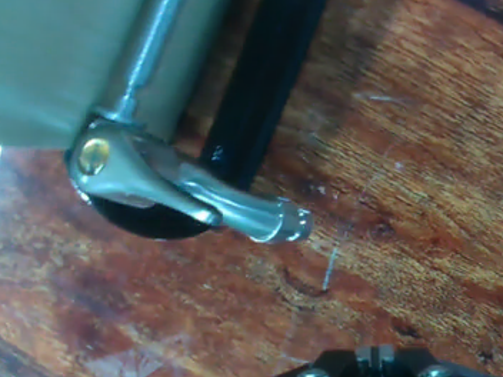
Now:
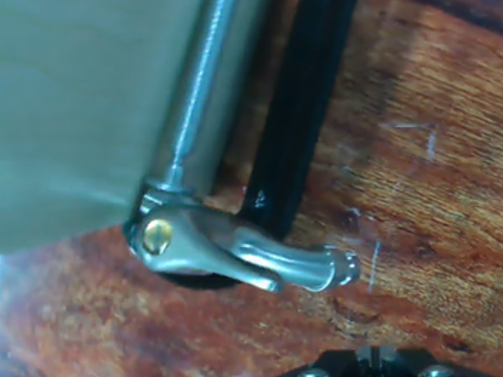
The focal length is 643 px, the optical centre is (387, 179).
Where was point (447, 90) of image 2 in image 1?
[425, 66]
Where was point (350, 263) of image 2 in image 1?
[301, 220]
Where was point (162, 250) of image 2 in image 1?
[97, 171]
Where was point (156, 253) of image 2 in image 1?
[91, 173]
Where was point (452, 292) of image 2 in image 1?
[407, 274]
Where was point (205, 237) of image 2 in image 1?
[146, 165]
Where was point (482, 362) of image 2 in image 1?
[429, 348]
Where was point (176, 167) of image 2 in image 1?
[128, 98]
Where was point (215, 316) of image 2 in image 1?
[158, 272]
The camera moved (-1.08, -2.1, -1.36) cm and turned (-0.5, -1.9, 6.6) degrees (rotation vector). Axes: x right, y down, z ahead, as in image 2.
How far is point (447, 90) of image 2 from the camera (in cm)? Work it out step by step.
In image 1: (425, 66)
Lens distortion: small
Corrected for the turn = (425, 66) rotated by (0.5, 1.9, -6.6) degrees = (433, 55)
Disparity in y = 55 - 90 = -35 px
Pixels from centre = 55 - 179 = -124 px
Depth = (focal length · move down - pixels from centre · move ahead) / disparity = (643 · (-2.1) - (-124) · (-1.36)) / (-35) = (-1350.3 - 168.64) / (-35) = -1518.94 / (-35) = 43.4 cm
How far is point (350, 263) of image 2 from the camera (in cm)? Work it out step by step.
In image 1: (301, 220)
Lens distortion: small
Corrected for the turn = (301, 220) rotated by (0.5, 1.9, -6.6) degrees = (328, 223)
Disparity in y = 223 - 263 = -40 px
Pixels from centre = 223 - 179 = 44 px
Depth = (focal length · move down - pixels from centre · move ahead) / disparity = (643 · (-2.1) - 44 · (-1.36)) / (-40) = (-1350.3 - (-59.84)) / (-40) = -1290.46 / (-40) = 32.3 cm
